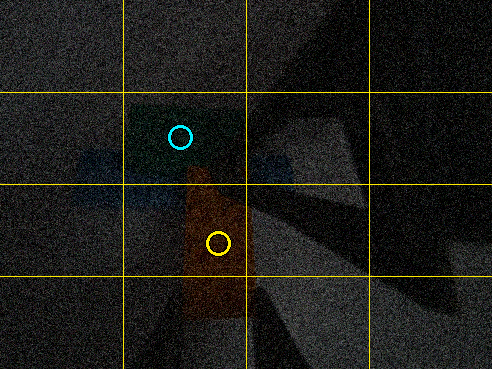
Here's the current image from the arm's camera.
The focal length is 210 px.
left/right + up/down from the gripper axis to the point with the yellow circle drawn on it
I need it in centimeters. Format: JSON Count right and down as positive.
{"right_cm": 0.0, "down_cm": -2.4}
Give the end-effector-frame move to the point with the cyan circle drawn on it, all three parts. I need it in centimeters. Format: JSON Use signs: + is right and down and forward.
{"right_cm": -1.9, "down_cm": -5.9, "forward_cm": 4.0}
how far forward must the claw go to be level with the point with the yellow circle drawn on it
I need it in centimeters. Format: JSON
{"value_cm": 0.7}
